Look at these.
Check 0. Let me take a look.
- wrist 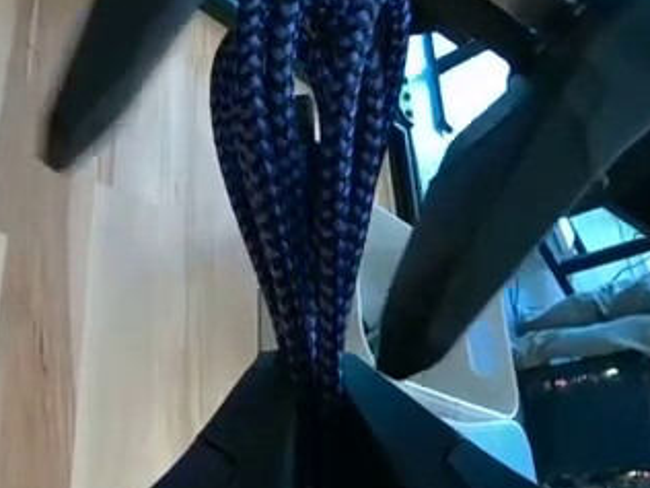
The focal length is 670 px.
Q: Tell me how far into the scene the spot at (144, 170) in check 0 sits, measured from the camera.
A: Roughly 38.0 centimetres.
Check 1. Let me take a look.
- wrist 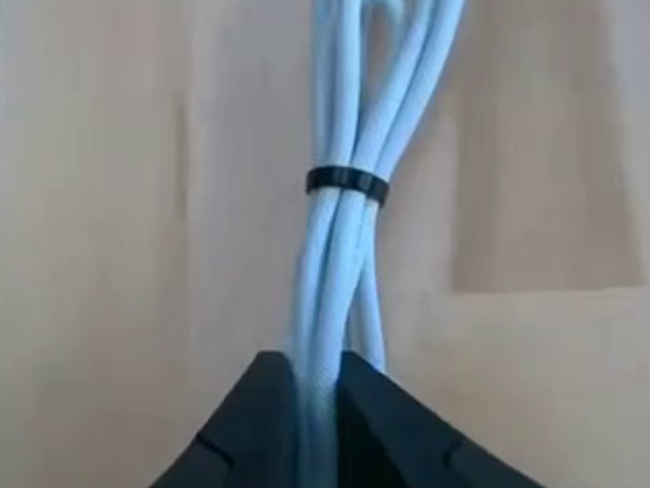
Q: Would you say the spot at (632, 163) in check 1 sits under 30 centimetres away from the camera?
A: Yes
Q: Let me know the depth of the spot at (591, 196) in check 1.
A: Around 11.6 centimetres.
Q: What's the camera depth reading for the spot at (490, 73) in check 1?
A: It's roughly 12.4 centimetres from the lens.
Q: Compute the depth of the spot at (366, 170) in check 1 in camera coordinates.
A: Estimated at 10.8 centimetres.
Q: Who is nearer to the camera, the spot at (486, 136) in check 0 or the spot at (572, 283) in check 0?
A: The spot at (486, 136) in check 0, I think.
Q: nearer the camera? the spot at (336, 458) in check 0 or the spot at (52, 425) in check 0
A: The spot at (336, 458) in check 0, by the look of it.
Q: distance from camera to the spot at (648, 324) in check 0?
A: About 254.7 centimetres.
